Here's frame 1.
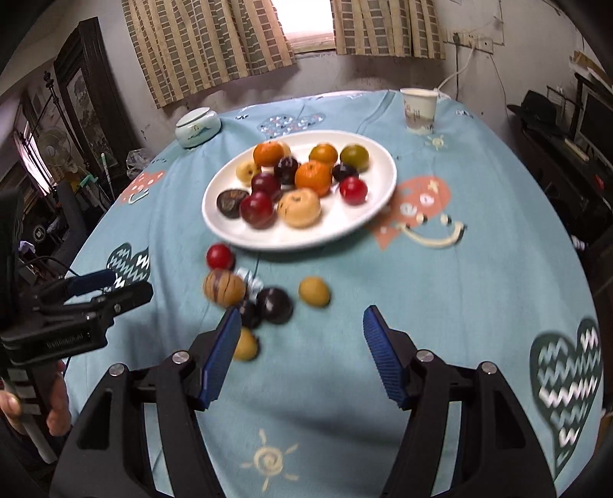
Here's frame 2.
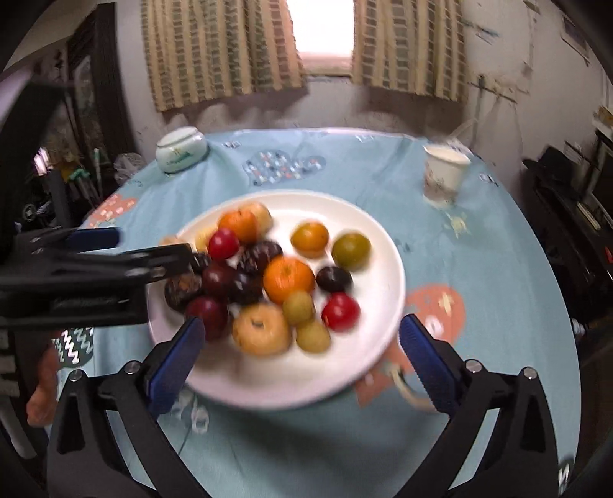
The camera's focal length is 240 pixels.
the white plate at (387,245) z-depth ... 0.228 metres
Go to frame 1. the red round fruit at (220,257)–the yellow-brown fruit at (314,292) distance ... 0.111 metres
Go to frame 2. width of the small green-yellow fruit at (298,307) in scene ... 0.025 metres
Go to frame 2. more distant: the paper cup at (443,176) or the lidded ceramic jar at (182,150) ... the lidded ceramic jar
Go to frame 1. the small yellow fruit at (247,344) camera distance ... 0.174 metres
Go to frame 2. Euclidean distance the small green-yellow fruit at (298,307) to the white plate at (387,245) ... 0.115 metres
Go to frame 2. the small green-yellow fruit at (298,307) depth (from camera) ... 0.173 metres
